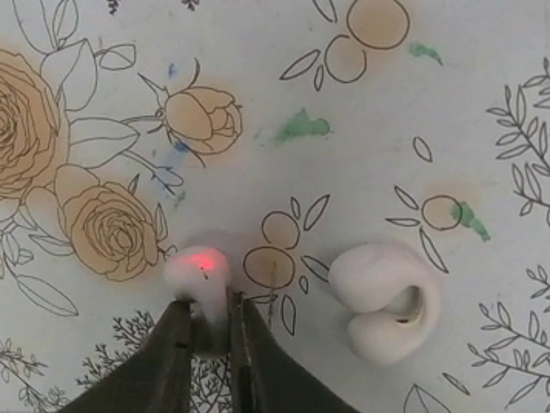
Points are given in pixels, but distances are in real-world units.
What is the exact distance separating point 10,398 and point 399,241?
0.422ft

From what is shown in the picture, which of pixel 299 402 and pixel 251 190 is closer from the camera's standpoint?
pixel 299 402

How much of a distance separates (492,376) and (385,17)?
0.278 ft

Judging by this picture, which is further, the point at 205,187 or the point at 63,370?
the point at 63,370

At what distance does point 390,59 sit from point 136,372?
0.082 meters

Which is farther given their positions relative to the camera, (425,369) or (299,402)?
(425,369)

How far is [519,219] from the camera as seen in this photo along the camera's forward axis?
0.133 m

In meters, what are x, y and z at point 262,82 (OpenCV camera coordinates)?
(-0.003, -0.027, 0.137)

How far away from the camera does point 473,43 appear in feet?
0.414

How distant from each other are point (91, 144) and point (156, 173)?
0.061 feet

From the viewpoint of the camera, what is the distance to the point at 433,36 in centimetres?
12.7

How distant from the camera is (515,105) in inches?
5.02

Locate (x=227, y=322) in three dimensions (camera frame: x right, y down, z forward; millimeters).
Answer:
(-12, 29, 149)

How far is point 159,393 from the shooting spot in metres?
0.085

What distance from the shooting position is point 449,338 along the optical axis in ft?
0.471

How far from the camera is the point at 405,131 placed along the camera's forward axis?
0.438 ft

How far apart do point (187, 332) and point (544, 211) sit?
78 mm

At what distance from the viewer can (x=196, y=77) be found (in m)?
0.140

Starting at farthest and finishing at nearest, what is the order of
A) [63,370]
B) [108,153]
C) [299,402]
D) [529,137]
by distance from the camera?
1. [63,370]
2. [108,153]
3. [529,137]
4. [299,402]

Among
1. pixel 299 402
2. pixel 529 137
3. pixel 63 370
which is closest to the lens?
pixel 299 402

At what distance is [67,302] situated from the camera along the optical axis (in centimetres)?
16.5

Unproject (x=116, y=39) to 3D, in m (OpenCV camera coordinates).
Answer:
(-0.037, -0.039, 0.141)
